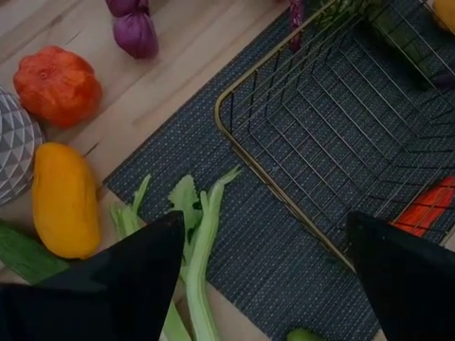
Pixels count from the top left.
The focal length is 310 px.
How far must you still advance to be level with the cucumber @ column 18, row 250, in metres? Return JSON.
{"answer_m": 0.151}

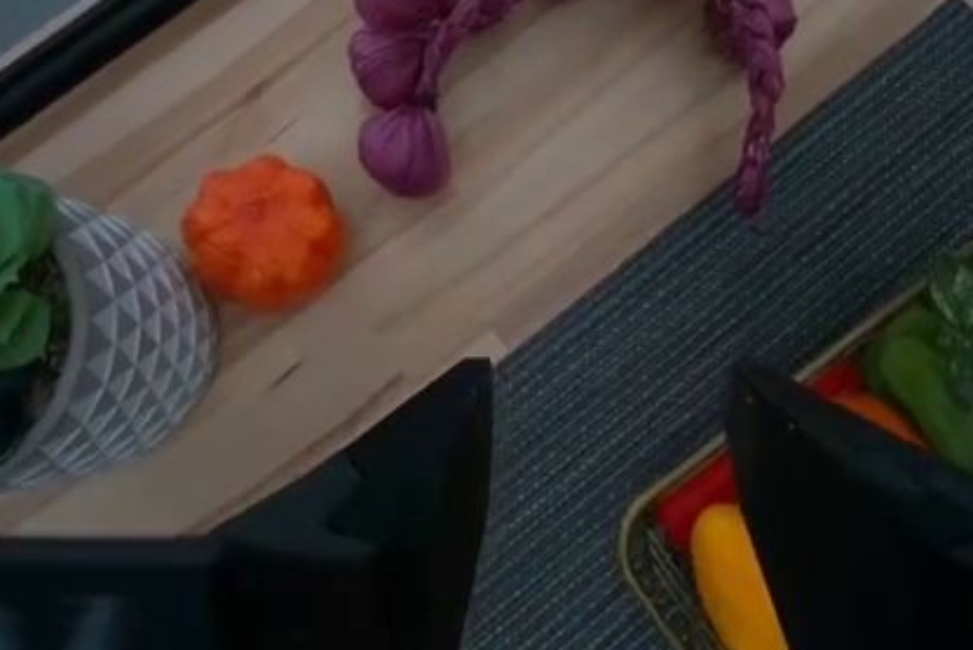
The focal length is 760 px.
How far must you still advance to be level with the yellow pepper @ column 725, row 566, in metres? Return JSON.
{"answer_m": 0.166}

